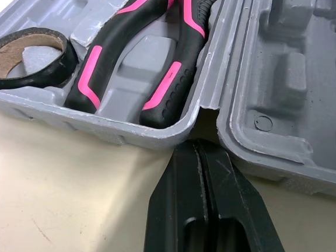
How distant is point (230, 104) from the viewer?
0.080 meters

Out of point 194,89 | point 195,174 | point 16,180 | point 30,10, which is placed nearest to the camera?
point 195,174

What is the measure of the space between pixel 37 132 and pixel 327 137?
13.5 centimetres

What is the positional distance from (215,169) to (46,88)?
3.34 inches

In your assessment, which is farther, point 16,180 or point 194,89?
point 16,180

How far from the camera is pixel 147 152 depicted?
0.106 meters

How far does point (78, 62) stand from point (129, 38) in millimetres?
29

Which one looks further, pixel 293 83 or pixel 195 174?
pixel 293 83

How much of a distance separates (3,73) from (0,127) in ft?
0.091

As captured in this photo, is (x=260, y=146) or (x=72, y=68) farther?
(x=72, y=68)

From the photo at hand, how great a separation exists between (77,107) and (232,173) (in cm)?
6.8

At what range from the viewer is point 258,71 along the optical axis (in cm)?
11.2

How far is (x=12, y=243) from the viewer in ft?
0.311

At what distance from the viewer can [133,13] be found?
118 mm

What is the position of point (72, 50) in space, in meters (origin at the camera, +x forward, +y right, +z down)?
(0.113, -0.047, -0.037)

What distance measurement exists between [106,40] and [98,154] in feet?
0.177

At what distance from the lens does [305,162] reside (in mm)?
71

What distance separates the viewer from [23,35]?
0.118 meters

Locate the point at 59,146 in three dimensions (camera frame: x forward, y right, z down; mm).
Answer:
(112, -53, 10)

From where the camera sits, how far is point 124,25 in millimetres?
114

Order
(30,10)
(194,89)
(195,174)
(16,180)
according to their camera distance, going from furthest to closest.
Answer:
(30,10) → (16,180) → (194,89) → (195,174)

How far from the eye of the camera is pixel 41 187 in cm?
10.5

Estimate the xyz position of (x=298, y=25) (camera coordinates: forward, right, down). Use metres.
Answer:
(0.118, 0.070, -0.054)
